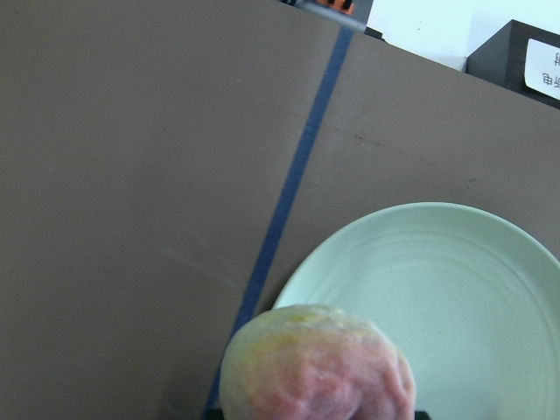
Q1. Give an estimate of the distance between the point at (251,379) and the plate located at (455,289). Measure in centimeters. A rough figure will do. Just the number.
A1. 17

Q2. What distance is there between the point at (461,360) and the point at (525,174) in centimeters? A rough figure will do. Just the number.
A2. 15

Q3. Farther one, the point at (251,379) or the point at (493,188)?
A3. point at (493,188)

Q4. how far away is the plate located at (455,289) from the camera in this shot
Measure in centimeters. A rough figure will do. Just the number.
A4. 28

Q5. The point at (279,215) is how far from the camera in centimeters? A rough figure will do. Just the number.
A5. 27

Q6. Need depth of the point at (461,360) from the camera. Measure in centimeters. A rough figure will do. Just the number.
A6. 27

